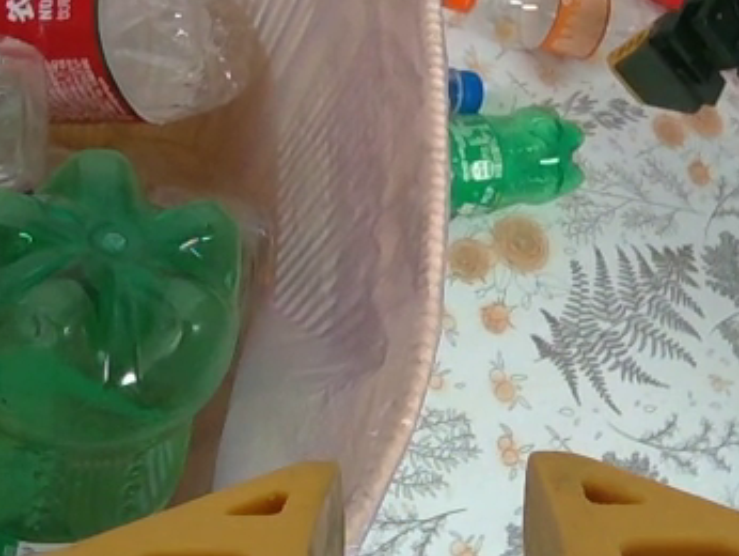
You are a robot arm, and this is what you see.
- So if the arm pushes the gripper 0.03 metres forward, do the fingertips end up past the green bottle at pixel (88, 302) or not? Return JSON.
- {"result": false}
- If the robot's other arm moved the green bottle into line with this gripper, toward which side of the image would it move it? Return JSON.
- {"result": "right"}
